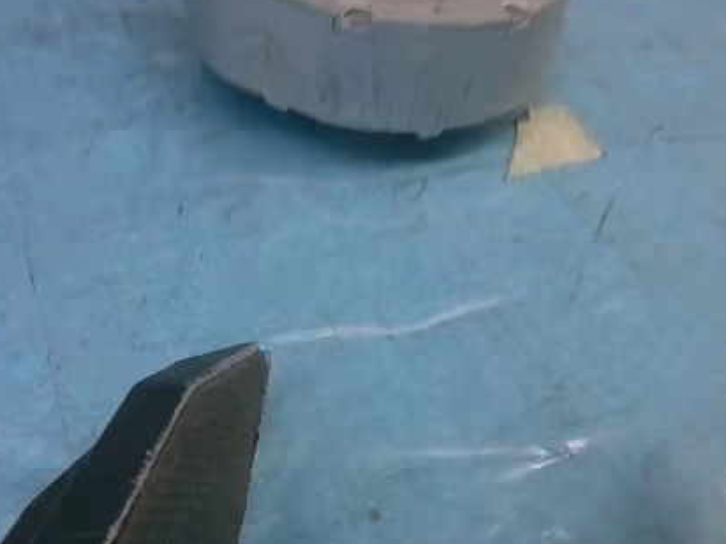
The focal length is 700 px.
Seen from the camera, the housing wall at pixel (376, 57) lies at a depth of 5.6 inches.
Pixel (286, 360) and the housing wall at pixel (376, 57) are 2.5 inches apart.
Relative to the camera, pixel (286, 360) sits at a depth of 4.8 inches.
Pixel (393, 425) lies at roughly 4.5 inches from the camera.
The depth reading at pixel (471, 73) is 5.9 inches.
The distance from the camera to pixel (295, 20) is 5.6 inches.
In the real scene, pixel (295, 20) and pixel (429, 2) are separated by 1.1 inches, point to point.
